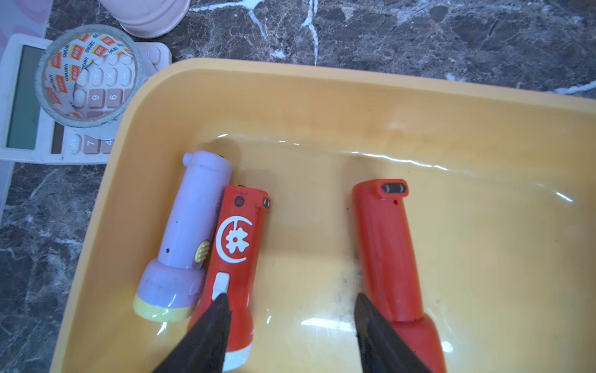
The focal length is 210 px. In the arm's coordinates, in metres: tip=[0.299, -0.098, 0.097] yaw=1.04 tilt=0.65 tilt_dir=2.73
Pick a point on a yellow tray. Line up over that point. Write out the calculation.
Yellow tray: pixel (322, 81)
Spot straight below the gripper: (300, 267)
Error right in the picture ≈ 0.017 m
Error up in the picture ≈ 0.113 m
Picture right, in the arm's axes = (cos(yaw), sin(yaw)) = (cos(1.04), sin(1.04)) = (0.506, 0.862)
Picture up, in the arm's axes = (-sin(yaw), cos(yaw)) = (-0.862, 0.506)
Move = error right × picture right + error up × picture up = 0.017 × (0.506, 0.862) + 0.113 × (-0.862, 0.506) = (-0.089, 0.072) m
Goal = tip + move = (0.299, -0.098) + (-0.089, 0.072) = (0.210, -0.026) m
Distance to move = √((-0.089)² + 0.072²) = 0.114 m
Lined up to begin with (within 0.02 m)? 0.114 ≥ 0.02, so no
